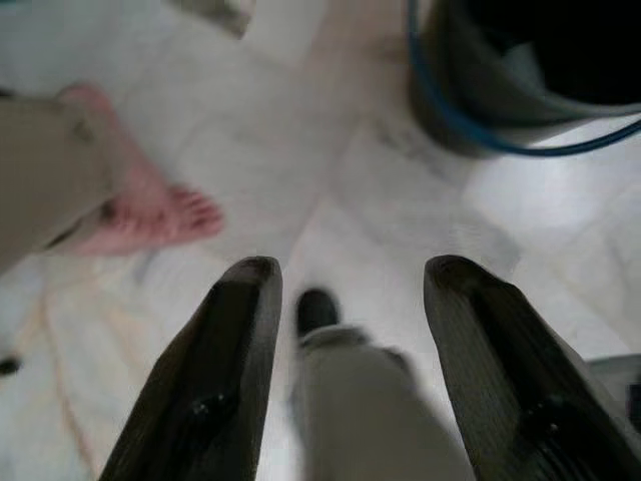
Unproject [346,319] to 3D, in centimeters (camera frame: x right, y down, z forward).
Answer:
(3.5, 12.3, 63.9)

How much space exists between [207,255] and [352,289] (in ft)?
0.76

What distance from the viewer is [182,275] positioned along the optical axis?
2.093ft

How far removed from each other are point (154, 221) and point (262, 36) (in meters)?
0.34

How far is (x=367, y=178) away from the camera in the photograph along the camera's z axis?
25.63 inches

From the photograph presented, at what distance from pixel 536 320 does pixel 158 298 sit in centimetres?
64.3

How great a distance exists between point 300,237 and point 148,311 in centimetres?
26.2

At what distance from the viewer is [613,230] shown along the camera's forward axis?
66.4 centimetres

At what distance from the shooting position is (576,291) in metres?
0.66

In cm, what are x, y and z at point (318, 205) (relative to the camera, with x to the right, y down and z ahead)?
(-0.7, -5.4, 64.7)

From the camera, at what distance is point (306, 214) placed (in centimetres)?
64.5

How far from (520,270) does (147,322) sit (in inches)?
23.34

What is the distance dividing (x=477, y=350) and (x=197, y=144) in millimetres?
643

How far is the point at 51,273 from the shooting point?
637 millimetres

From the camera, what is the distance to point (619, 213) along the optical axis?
666 mm

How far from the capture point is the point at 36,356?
0.63m

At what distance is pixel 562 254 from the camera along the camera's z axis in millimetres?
657

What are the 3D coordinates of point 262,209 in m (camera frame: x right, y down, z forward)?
(-0.095, -0.048, 0.644)
